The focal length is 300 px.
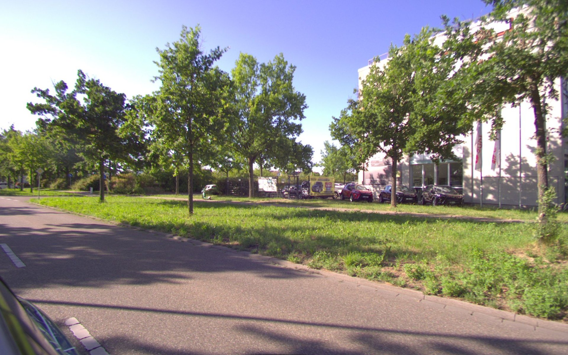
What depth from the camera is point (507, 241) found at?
745 centimetres

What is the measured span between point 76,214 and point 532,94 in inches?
744

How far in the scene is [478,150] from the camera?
1818 cm

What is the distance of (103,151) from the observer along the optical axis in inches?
852

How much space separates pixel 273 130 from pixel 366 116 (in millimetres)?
9911

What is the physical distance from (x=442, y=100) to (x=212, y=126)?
8.92 metres

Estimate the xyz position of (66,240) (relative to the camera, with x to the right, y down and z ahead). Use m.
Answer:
(-6.06, 1.77, 8.39)

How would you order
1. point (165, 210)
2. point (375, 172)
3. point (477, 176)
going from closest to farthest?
point (165, 210), point (477, 176), point (375, 172)

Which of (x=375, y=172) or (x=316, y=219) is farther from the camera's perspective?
(x=375, y=172)

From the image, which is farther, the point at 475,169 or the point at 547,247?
the point at 475,169

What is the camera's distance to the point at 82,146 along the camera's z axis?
2140 centimetres

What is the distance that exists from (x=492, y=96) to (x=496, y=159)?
18.2 m

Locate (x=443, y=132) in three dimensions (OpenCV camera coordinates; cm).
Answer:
(862, -227, 1549)

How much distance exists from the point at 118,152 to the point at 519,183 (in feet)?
89.5

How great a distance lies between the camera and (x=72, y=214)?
53.6 feet

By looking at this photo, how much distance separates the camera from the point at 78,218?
14.7 m

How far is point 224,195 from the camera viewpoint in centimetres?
3301

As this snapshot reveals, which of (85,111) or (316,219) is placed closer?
(316,219)

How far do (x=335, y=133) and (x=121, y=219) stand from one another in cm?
1291

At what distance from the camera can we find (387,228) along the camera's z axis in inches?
364

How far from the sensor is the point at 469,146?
72.6ft

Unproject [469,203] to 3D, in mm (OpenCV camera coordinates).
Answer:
(14180, 1925, 22013)

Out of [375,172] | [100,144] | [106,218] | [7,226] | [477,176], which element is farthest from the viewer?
[375,172]
